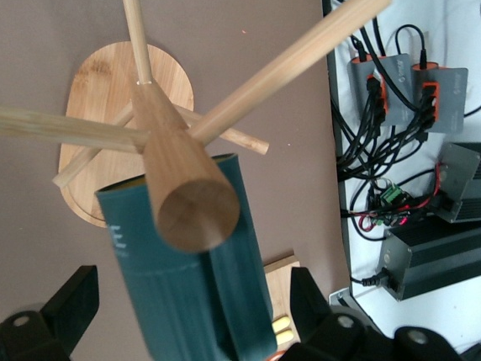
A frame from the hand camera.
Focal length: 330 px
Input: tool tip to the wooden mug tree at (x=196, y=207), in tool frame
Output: 0.005m right; 0.056m up; 0.068m back
